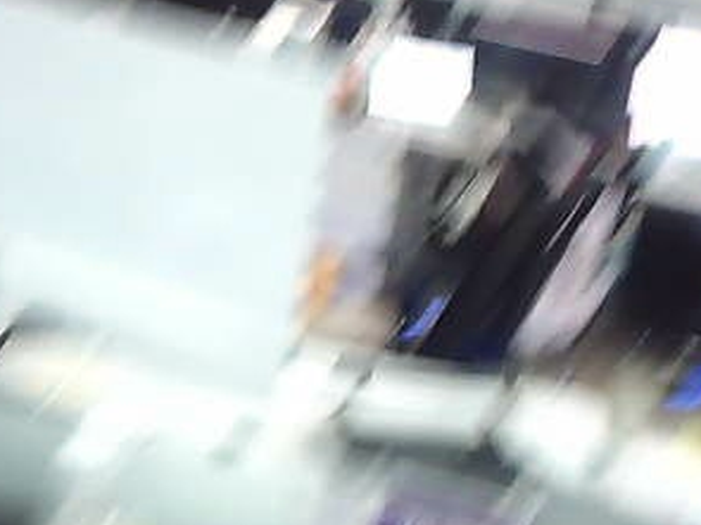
Operator: Going by depth from the camera, is the point at <497, 281> the nearer one relative to the point at <41, 32>?
Robot: no
Operator: Tell me if the point at <150, 153> is beyond 2 m from the camera.
Robot: no
Operator: please estimate depth for the point at <51, 98>
No need to be exact.
Robot: From where the picture was taken, the point at <51, 98> is about 0.97 m away.
Operator: Please compute the straight-line distance between the point at <150, 153> and the point at <24, 329>. No need to be exact.
Robot: A straight line from the point at <150, 153> to the point at <24, 329> would be 0.21 m long.
